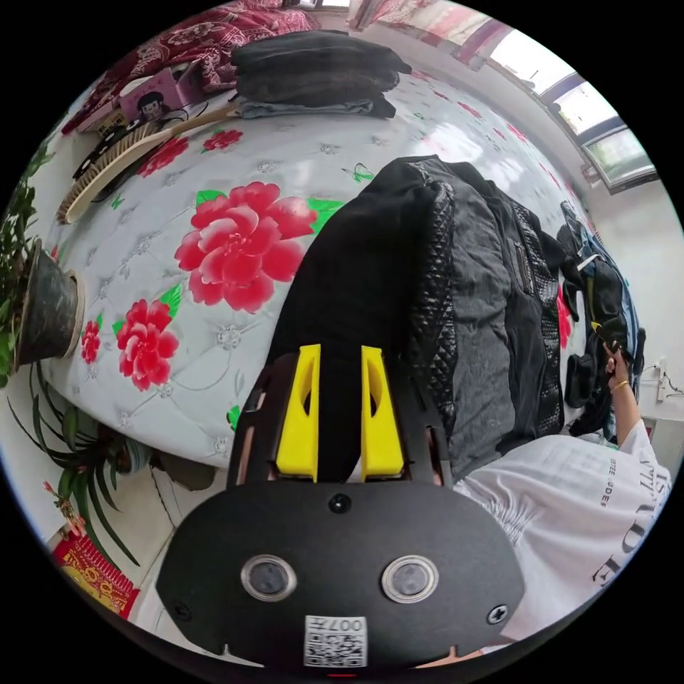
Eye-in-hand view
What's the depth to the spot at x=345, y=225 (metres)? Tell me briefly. The spot at x=345, y=225 lies at roughly 0.250 metres from the camera.
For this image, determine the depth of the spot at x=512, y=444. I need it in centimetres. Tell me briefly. The spot at x=512, y=444 lies at roughly 31.2 centimetres from the camera.
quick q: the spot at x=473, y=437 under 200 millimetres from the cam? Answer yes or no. no
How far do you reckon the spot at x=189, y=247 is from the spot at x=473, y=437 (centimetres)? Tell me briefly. A string stretched from the spot at x=189, y=247 to the spot at x=473, y=437 would measure 55.3 centimetres.
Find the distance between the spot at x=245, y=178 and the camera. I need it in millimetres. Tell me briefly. In this image, the depth of the spot at x=245, y=178 is roughly 243 millimetres.
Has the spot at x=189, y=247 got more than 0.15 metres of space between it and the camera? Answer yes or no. yes
